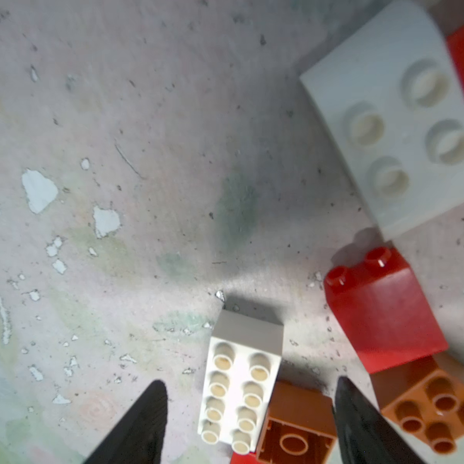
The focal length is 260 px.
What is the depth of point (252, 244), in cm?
11.4
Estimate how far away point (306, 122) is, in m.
0.093
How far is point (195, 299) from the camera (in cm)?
13.1
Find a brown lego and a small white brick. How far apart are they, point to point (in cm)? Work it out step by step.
Brown lego: pixel (298, 432), depth ~ 12.0 cm
Small white brick: pixel (246, 340), depth ~ 11.3 cm
Gap in the image plane ~ 4.8 cm
Depth gap = 12.0 - 11.3 = 0.7 cm
Straight-line distance = sqrt(gap in the image plane**2 + depth gap**2) = sqrt(4.8**2 + 0.7**2) = 4.9 cm
